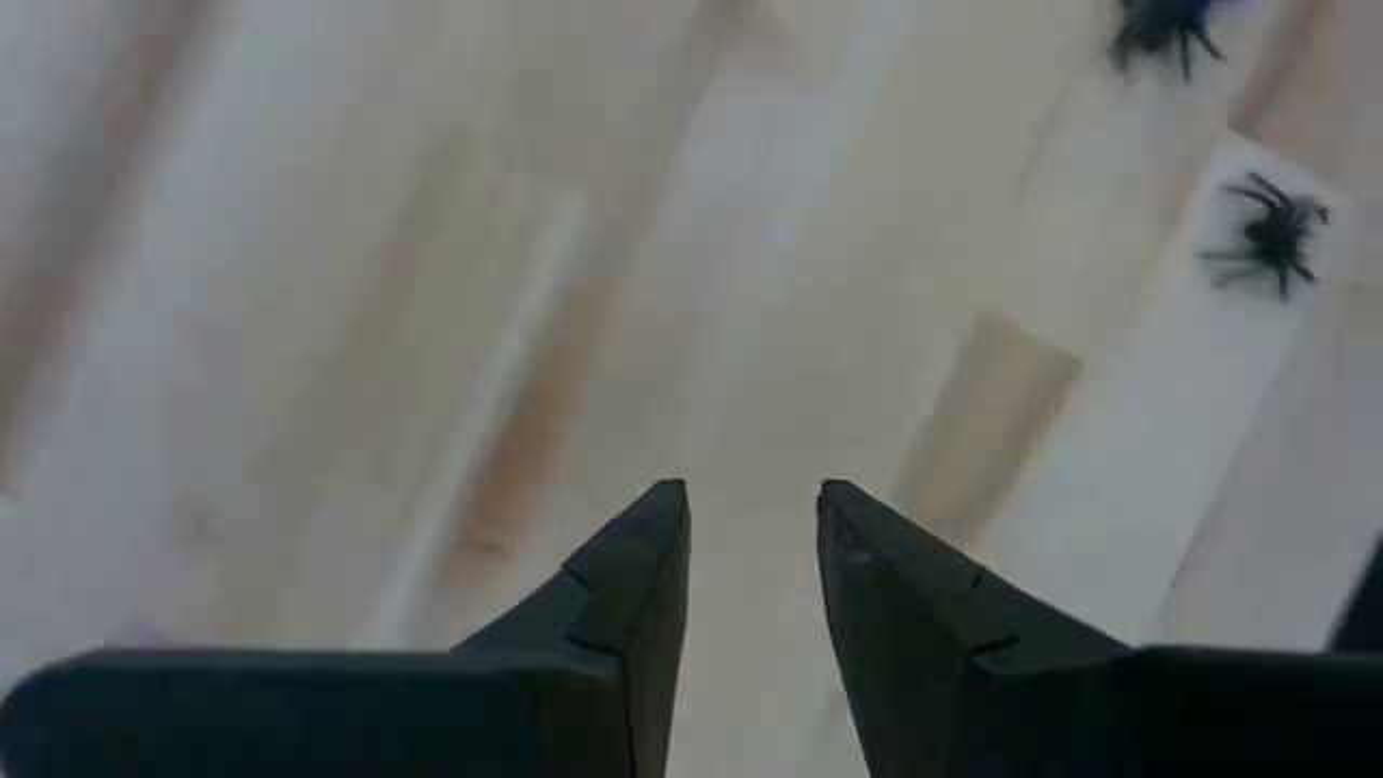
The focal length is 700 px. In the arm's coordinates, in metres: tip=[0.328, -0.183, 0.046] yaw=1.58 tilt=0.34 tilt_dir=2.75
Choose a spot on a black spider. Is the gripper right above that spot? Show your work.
Black spider: at (1170, 33)
Where the gripper would land: (706, 466)
Error right in the picture ≈ 0.116 m
Error up in the picture ≈ 0.107 m
Picture right, in the arm's axes = (cos(yaw), sin(yaw)) = (cos(1.58), sin(1.58)) = (-0.009, 1.000)
Picture up, in the arm's axes = (-sin(yaw), cos(yaw)) = (-1.000, -0.009)
Move = error right * picture right + error up * picture up = 0.116 * (-0.009, 1.000) + 0.107 * (-1.000, -0.009) = (-0.108, 0.115) m
Goal = tip + move = (0.328, -0.183) + (-0.108, 0.115) = (0.220, -0.068) m
Distance to move = sqrt((-0.108)^2 + 0.115^2) = 0.158 m
Lined up (within 0.02 m)? 0.158 >= 0.02, so no
